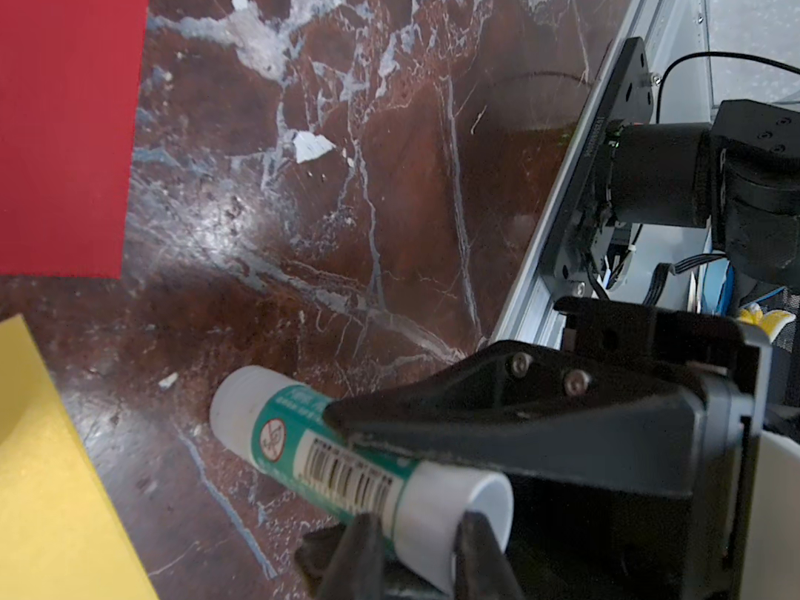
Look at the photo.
how far from the glue stick @ (274, 435) are the gripper tips right now
[A] 26 millimeters
[B] 93 millimeters
[C] 49 millimeters
[D] 14 millimeters
Answer: [C] 49 millimeters
